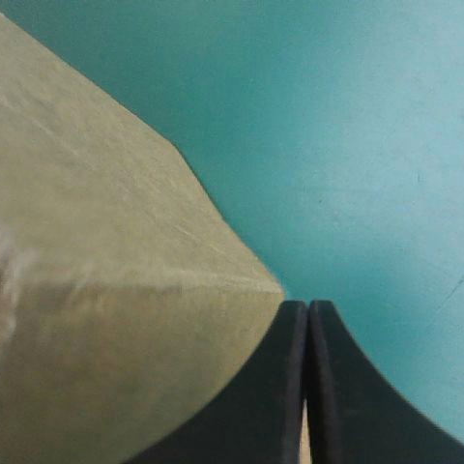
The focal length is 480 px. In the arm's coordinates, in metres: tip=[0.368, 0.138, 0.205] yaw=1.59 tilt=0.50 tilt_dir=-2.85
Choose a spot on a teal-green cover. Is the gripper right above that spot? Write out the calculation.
Teal-green cover: at (428, 193)
Going straight down, the gripper lands at: (338, 302)
Offset right in the image ≈ 0.045 m
Offset up in the image ≈ 0.055 m
Image right, in the arm's axes = (cos(yaw), sin(yaw)) = (cos(1.59), sin(1.59)) = (-0.019, 1.000)
Image up, in the arm's axes = (-sin(yaw), cos(yaw)) = (-1.000, -0.019)
Move = offset right × image right + offset up × image up = 0.045 × (-0.019, 1.000) + 0.055 × (-1.000, -0.019) = (-0.056, 0.044) m
New position = tip + move = (0.368, 0.138) + (-0.056, 0.044) = (0.312, 0.182) m
Length of the move = √((-0.056)² + 0.044²) = 0.071 m
Lined up (within 0.02 m)? 0.071 ≥ 0.02, so no
